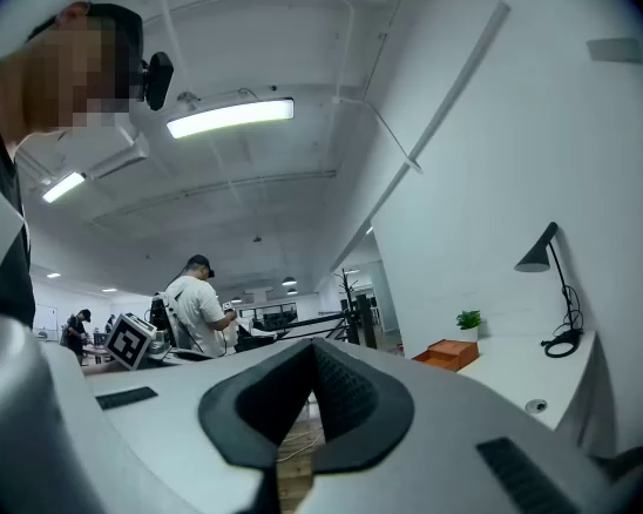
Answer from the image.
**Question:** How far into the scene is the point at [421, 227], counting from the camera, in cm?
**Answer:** 135.9 cm

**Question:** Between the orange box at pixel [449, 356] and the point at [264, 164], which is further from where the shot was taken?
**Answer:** The point at [264, 164]

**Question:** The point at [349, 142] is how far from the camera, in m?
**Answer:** 2.256 m

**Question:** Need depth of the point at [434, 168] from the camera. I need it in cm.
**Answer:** 108.8 cm

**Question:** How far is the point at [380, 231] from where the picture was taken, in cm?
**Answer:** 204.5 cm

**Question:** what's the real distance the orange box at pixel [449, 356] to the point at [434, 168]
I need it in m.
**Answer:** 1.207 m

